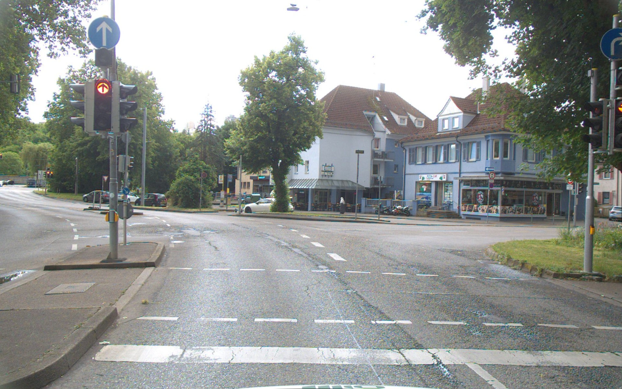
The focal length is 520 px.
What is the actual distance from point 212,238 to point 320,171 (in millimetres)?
39798

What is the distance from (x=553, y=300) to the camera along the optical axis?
811 centimetres

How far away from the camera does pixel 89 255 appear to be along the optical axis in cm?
1156

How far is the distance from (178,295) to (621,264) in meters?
10.6

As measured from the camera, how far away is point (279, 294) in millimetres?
7813

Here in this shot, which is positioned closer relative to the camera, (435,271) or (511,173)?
(435,271)

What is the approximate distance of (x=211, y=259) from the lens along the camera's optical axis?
11.6 m

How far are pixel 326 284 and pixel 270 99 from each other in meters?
26.0

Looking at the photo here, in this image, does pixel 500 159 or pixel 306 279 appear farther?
pixel 500 159

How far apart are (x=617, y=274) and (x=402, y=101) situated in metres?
57.9

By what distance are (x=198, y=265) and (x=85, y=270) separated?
2.12 meters

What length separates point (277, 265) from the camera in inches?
429

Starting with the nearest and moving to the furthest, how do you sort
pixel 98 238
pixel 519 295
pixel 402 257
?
pixel 519 295
pixel 402 257
pixel 98 238

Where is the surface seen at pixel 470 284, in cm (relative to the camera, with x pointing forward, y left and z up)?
(946, -279, -160)

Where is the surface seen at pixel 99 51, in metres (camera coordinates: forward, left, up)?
(9.47, 3.92, 2.42)

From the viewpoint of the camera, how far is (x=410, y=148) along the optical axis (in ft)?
178

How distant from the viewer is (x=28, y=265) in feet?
35.2

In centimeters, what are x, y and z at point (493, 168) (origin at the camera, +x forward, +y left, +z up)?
(4132, -1403, 173)

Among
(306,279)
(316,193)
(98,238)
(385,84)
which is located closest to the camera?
(306,279)

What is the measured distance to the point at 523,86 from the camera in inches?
701

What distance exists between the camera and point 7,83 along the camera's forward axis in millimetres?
31657

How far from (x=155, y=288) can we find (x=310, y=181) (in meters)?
50.0

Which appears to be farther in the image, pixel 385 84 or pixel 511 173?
pixel 385 84
